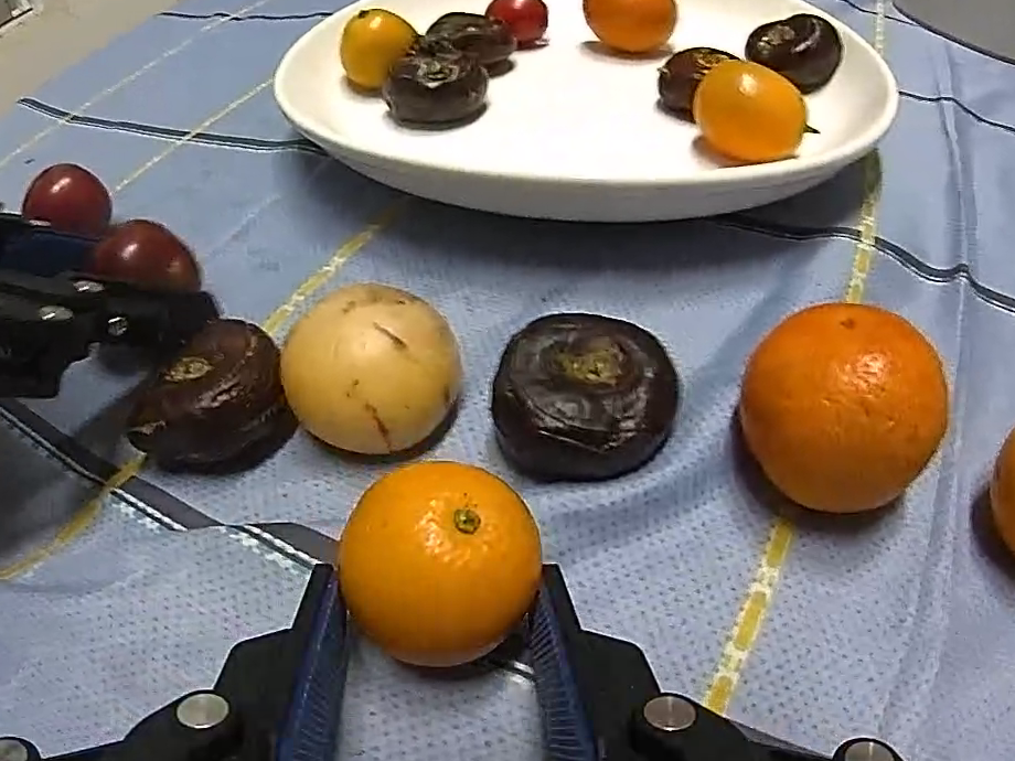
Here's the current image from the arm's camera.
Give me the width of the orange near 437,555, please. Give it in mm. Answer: ~33 mm
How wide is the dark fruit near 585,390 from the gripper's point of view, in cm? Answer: ~4.1 cm
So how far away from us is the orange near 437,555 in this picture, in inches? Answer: ~4.0 in
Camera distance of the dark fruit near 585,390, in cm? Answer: ~14.1 cm
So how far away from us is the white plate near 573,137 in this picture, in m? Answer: ~0.237 m
